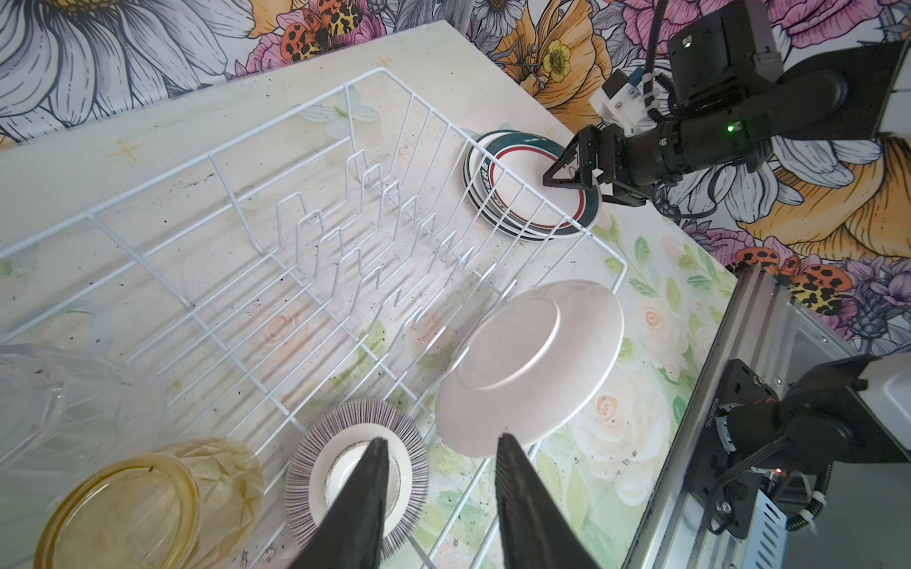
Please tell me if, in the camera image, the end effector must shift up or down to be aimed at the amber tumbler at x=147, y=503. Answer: Down
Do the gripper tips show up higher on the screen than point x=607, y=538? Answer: Yes
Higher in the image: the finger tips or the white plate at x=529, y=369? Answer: The white plate at x=529, y=369
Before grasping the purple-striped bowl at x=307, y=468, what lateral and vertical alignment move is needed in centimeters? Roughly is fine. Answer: 9 centimetres left / 12 centimetres down
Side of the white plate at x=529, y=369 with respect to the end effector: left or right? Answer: Right
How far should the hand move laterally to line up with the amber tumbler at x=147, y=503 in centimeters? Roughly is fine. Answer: 15 centimetres left
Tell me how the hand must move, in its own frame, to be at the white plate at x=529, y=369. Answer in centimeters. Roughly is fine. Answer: 6 centimetres right / 7 centimetres down / 11 centimetres forward
